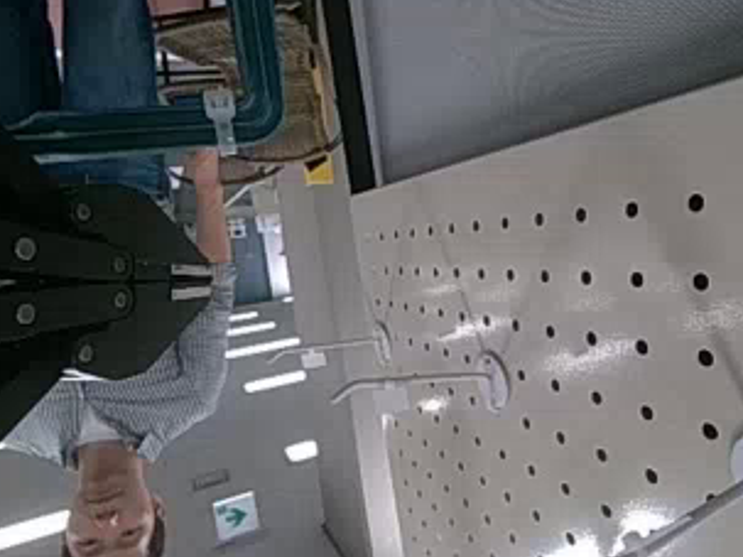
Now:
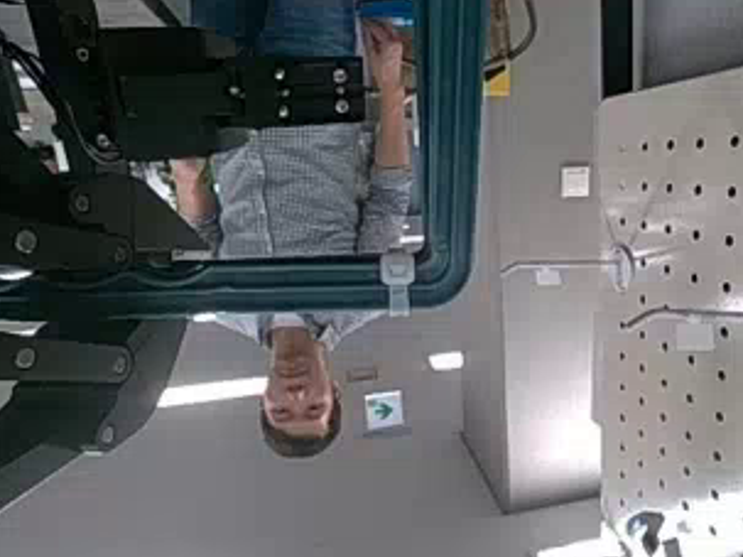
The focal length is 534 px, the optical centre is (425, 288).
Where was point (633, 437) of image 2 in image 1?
[415, 499]
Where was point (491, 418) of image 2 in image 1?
[350, 503]
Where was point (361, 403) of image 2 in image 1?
[210, 512]
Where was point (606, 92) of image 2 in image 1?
[353, 190]
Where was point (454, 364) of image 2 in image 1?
[310, 453]
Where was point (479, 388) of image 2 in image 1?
[333, 475]
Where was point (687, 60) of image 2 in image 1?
[407, 163]
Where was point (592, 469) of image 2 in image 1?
hidden
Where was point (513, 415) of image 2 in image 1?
[370, 497]
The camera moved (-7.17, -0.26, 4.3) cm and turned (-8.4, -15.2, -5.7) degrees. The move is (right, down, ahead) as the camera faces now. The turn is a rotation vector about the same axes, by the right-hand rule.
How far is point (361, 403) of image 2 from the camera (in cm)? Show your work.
Match in image 1: (210, 512)
Lens distortion: small
With the camera's turn undone = (210, 512) rotated by (8.4, 15.2, 5.7) degrees = (353, 400)
Disparity in x = 353 − 361 = -8 px, too small to triangulate
Depth by eye ≈ 334.3 cm
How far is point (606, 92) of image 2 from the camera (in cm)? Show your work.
Match in image 1: (353, 190)
Lens distortion: small
With the camera's turn undone = (353, 190) rotated by (8.4, 15.2, 5.7) degrees = (510, 106)
Disparity in x = 510 − 606 = -96 px
Pixels from centre = 510 − 425 = 85 px
Depth = (focal length × move right − pixels from centre × move ahead) ÷ disparity = (534 × (-7.17) − 85 × 4.3) ÷ (-96) = (-3828.78 − 365.5) ÷ (-96) = -4194.28 ÷ (-96) = 43.7 cm
